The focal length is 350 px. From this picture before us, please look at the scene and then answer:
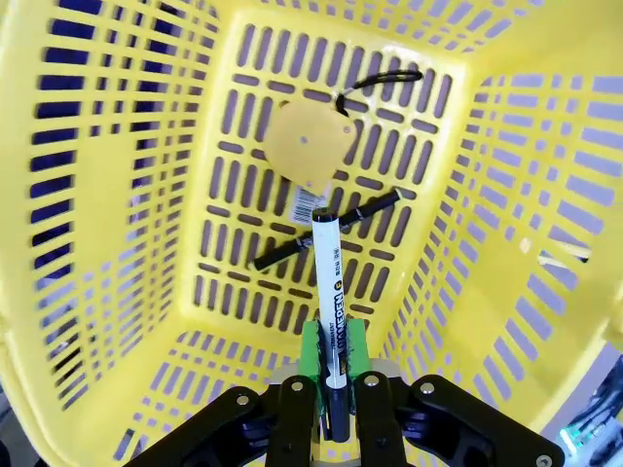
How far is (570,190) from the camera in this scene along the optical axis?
12.2 cm

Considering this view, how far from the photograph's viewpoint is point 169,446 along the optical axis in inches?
3.01

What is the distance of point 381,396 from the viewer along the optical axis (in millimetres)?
94

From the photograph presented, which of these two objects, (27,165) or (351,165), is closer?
(27,165)

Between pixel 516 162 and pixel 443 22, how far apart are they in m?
0.092

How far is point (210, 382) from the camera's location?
10.36 inches

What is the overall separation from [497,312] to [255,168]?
0.197m

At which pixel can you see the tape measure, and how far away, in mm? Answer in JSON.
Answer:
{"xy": [303, 145], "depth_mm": 237}

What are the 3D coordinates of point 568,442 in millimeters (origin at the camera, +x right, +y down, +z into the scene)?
(536, 425, 493)

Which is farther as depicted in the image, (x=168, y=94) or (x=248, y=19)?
(x=248, y=19)

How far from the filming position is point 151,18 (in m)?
0.150

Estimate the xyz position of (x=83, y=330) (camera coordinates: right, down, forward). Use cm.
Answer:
(-13.8, 5.7, 17.9)

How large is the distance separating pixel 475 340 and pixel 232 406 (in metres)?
0.136

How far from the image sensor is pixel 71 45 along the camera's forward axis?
0.109 meters

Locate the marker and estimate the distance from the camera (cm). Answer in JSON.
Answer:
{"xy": [330, 292], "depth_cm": 13.2}

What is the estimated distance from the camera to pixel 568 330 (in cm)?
10.9

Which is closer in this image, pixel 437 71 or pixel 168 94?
pixel 168 94

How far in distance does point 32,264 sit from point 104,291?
0.226 feet

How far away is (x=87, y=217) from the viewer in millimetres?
162
